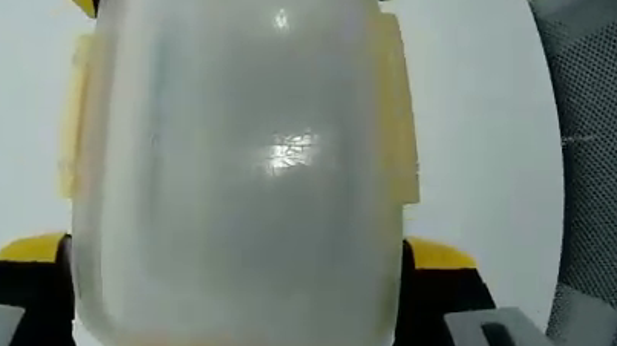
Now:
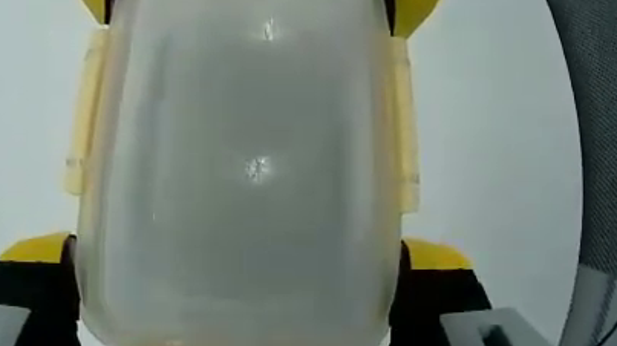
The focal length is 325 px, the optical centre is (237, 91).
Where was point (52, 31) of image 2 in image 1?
out of view
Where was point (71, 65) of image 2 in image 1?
out of view
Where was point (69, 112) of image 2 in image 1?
out of view
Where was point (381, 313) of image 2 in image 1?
on the gripper
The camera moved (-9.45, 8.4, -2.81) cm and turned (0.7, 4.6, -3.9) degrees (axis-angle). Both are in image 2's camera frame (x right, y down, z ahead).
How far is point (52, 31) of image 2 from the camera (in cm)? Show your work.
Match in image 1: out of view, so can't triangulate
Estimated depth: about 20.1 cm
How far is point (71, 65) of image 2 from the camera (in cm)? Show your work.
Match in image 1: out of view, so can't triangulate
Estimated depth: about 19.1 cm
